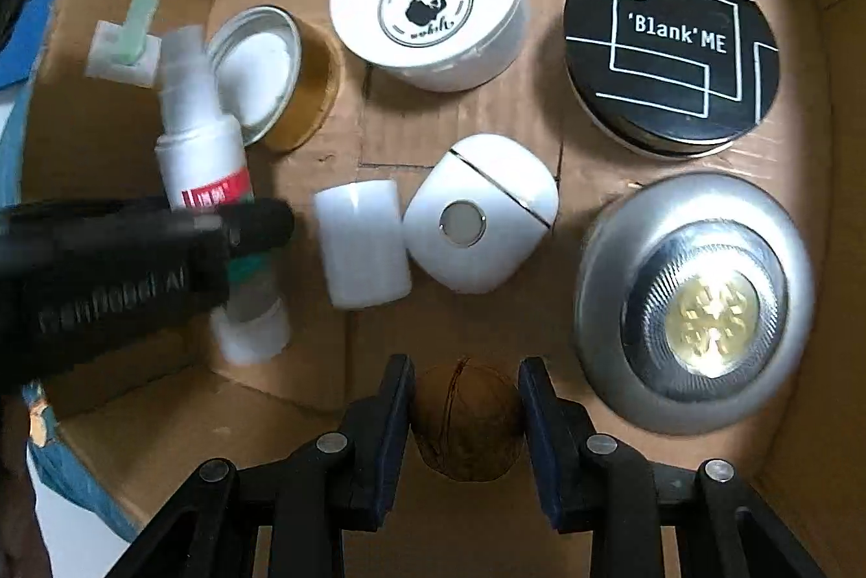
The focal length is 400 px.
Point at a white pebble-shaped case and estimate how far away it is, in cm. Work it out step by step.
Pixel: (481, 229)
Edges: (430, 275), (529, 152)
Size in the image = √((529 - 430)² + (275 - 152)²) = 158 px
True size ≈ 5.1 cm
Depth = focal length × true size / size in the image = 400 × 5.1 / 158 = 12.9 cm
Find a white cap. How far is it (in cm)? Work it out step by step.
Pixel: (360, 243)
Edges: (351, 183), (374, 305)
Size in the image = √((374 - 351)² + (305 - 183)²) = 124 px
True size ≈ 4.2 cm
Depth = focal length × true size / size in the image = 400 × 4.2 / 124 = 13.5 cm
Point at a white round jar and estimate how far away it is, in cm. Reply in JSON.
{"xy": [430, 12], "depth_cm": 10.1}
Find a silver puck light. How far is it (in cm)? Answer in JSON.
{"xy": [695, 303], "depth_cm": 7.7}
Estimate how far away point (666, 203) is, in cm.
7.8
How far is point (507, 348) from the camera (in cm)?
14.7
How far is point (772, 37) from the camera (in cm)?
8.1
